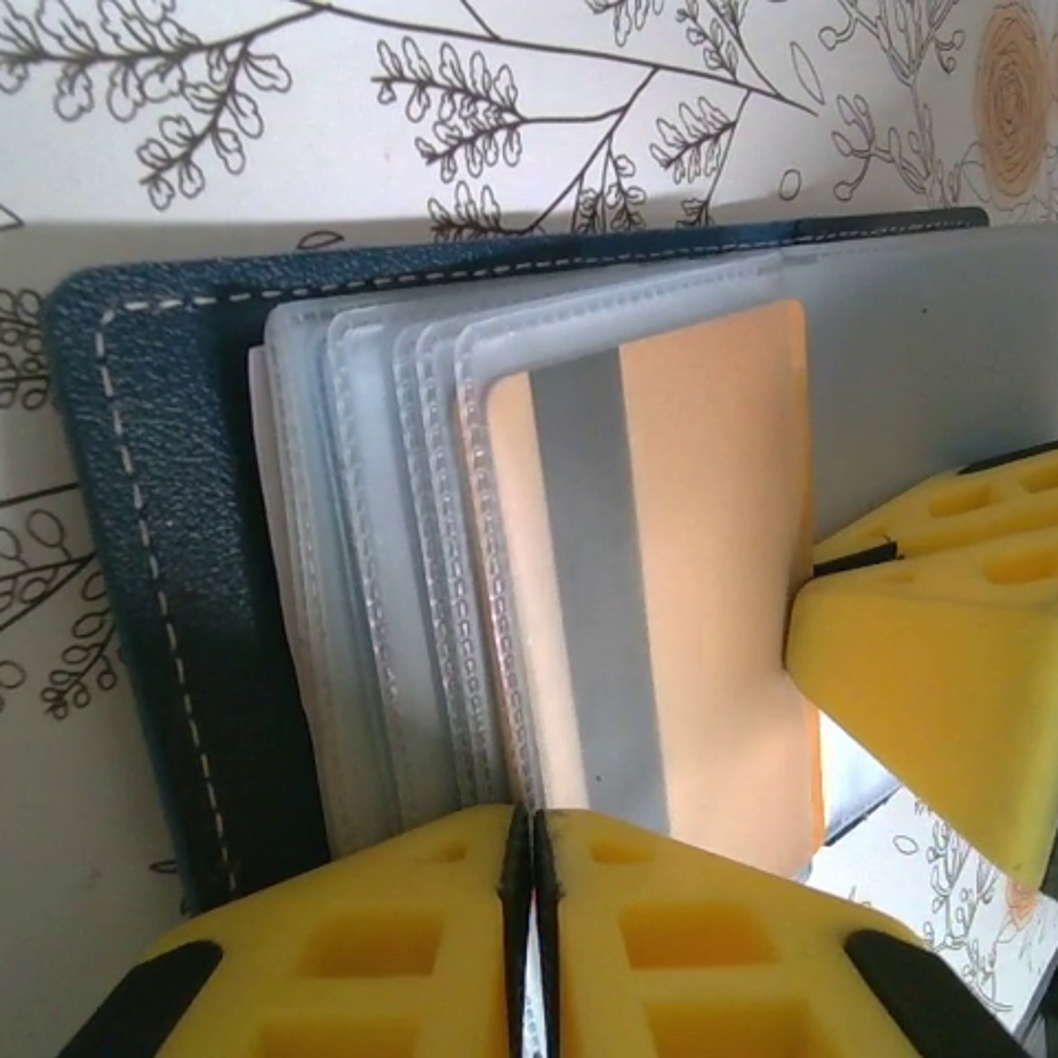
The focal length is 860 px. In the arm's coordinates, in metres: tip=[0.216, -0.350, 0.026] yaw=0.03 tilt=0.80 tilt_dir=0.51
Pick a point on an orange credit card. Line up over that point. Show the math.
Orange credit card: at (686, 576)
Where the gripper would land: (466, 810)
Error right in the picture ≈ 0.022 m
Error up in the picture ≈ 0.027 m
Picture right, in the arm's axes = (cos(yaw), sin(yaw)) = (cos(0.03), sin(0.03)) = (1.000, 0.030)
Picture up, in the arm's axes = (-sin(yaw), cos(yaw)) = (-0.030, 1.000)
Move = error right · picture right + error up · picture up = 0.022 · (1.000, 0.030) + 0.027 · (-0.030, 1.000) = (0.021, 0.028) m
New position = tip + move = (0.216, -0.350) + (0.021, 0.028) = (0.237, -0.322) m
Distance to move = √(0.021² + 0.028²) = 0.035 m
Already lined up (within 0.02 m)? 0.035 ≥ 0.02, so no
